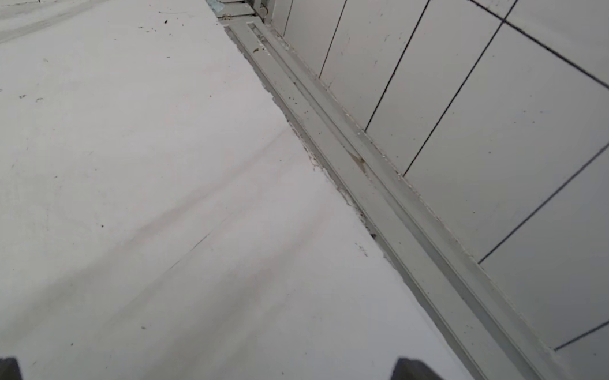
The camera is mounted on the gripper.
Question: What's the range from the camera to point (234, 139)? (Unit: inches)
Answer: about 10.8 inches

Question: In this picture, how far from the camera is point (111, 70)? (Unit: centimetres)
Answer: about 28.5 centimetres

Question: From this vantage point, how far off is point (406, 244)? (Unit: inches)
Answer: about 10.2 inches

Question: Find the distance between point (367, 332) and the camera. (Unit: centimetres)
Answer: about 21.1 centimetres

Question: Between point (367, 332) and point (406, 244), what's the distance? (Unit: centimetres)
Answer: about 6.7 centimetres

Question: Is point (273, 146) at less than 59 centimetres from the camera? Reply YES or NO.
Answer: YES

